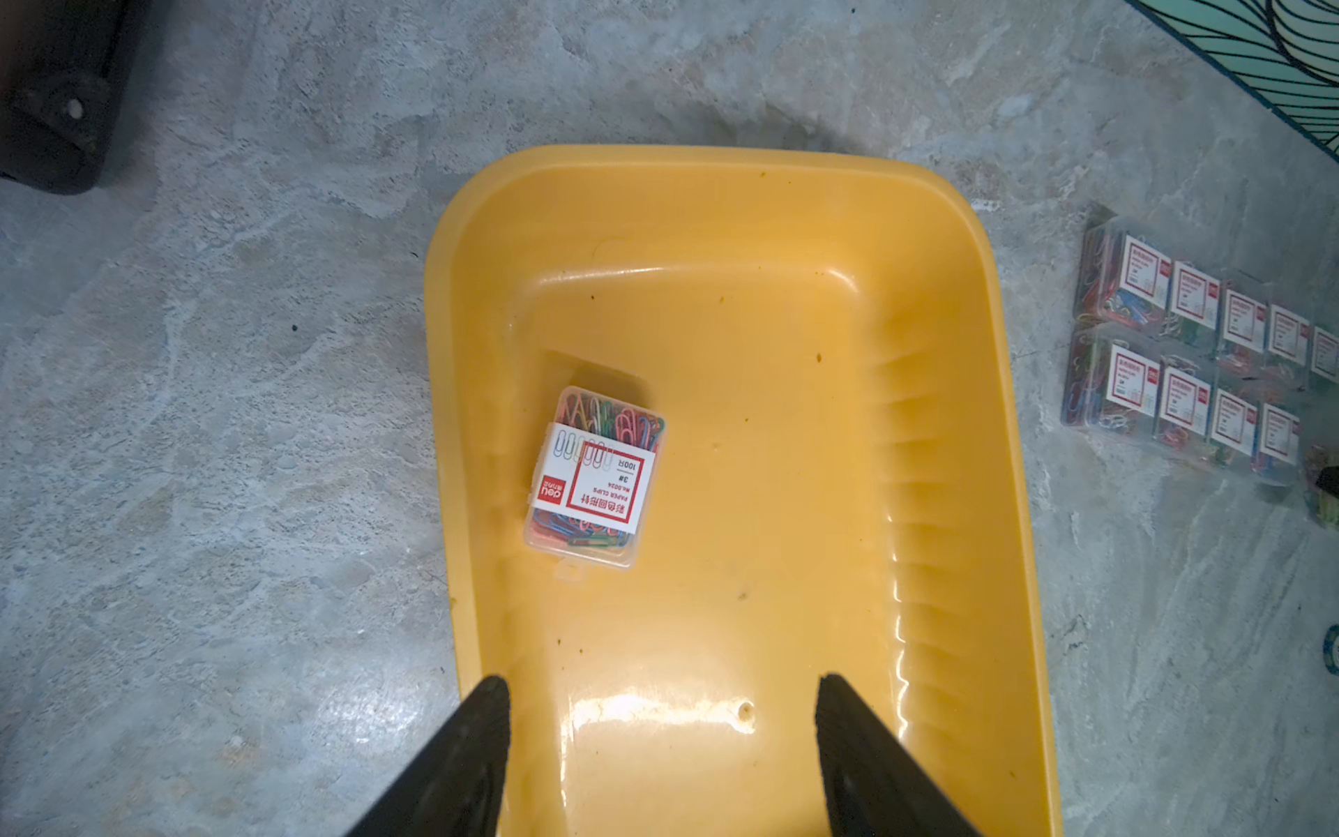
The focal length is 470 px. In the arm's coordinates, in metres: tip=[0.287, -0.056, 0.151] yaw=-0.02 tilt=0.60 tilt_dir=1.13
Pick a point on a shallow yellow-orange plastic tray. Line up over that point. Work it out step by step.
Shallow yellow-orange plastic tray: pixel (769, 294)
Going straight down, the gripper lands at: (589, 566)
Gap right in the image: about 0.102 m
Gap up in the image: about 0.131 m
Image right, in the arm's axes = (cos(yaw), sin(yaw)) = (cos(-0.02), sin(-0.02)) = (1.000, -0.020)
Image up, in the arm's axes = (-sin(yaw), cos(yaw)) = (0.020, 1.000)
Move = gap right * image right + gap up * image up = 0.102 * (1.000, -0.020) + 0.131 * (0.020, 1.000) = (0.105, 0.129) m
Target = tip + move = (0.287, -0.056) + (0.105, 0.129) = (0.392, 0.073) m
Length of the move = sqrt(0.105^2 + 0.129^2) = 0.166 m
Lined up before the move (within 0.02 m)? 0.166 >= 0.02, so no
